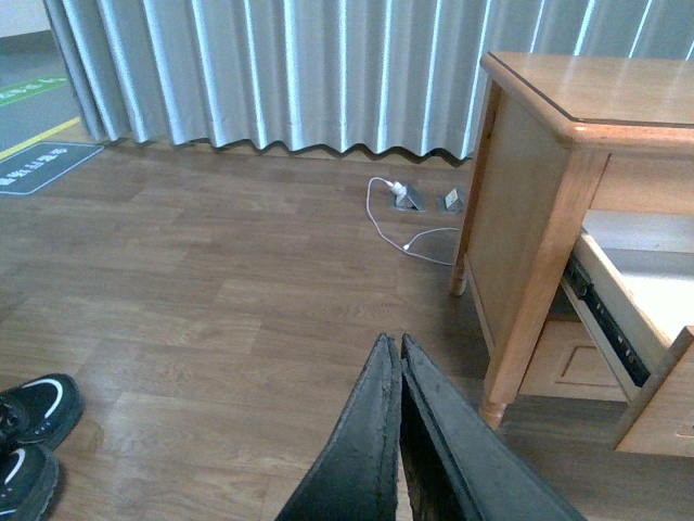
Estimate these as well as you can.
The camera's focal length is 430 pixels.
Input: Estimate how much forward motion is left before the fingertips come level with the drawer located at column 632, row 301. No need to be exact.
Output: 0.24 m or so.
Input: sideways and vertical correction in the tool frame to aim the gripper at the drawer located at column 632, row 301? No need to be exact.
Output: Shift 0.25 m to the right and 0.15 m down.
